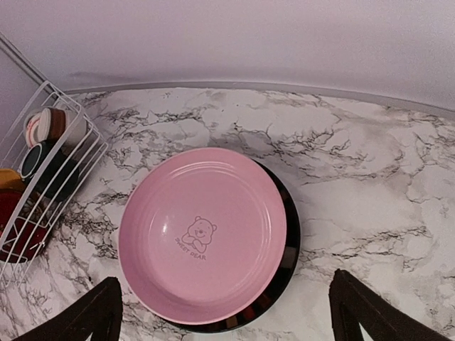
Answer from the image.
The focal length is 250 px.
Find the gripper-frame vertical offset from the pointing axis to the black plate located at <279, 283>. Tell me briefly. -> Move the gripper 11.9 cm down.
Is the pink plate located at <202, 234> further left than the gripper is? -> yes
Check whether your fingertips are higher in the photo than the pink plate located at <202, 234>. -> No.
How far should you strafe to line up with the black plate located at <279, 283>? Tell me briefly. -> 5.6 cm right, roughly.
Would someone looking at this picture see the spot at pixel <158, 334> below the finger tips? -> Yes.
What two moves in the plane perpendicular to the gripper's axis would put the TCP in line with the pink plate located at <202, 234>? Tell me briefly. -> Move 2.3 cm left and 9.8 cm down.
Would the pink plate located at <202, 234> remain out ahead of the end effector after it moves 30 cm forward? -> no
